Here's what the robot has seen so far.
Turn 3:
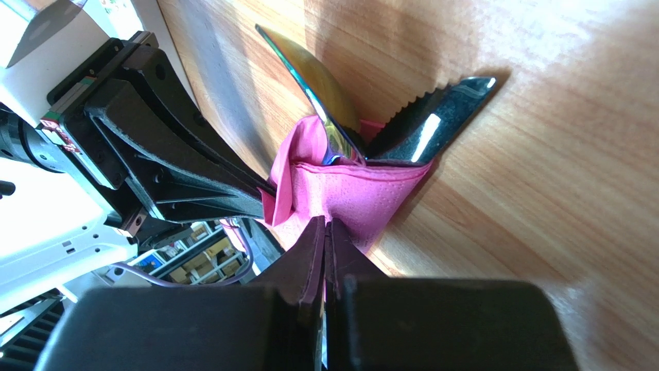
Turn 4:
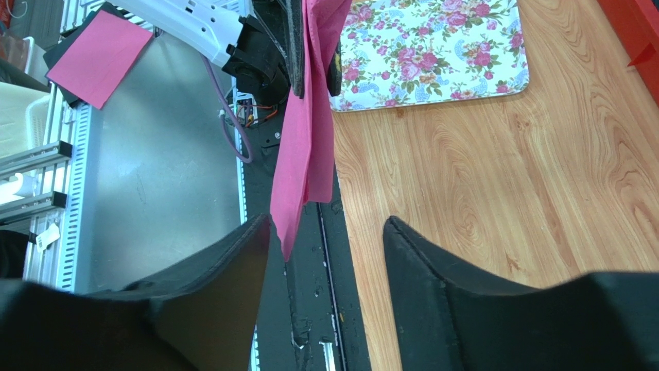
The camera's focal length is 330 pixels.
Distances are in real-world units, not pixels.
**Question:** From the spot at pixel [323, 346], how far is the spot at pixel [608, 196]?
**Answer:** Approximately 416 mm.

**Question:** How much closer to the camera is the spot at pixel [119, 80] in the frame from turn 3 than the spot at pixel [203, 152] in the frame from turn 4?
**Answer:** 447 mm.

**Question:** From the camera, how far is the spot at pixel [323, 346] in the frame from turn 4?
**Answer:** Approximately 450 mm.

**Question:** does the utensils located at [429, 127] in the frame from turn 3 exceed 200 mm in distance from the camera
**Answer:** No.

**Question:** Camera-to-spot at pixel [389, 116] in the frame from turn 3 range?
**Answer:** Approximately 88 mm.

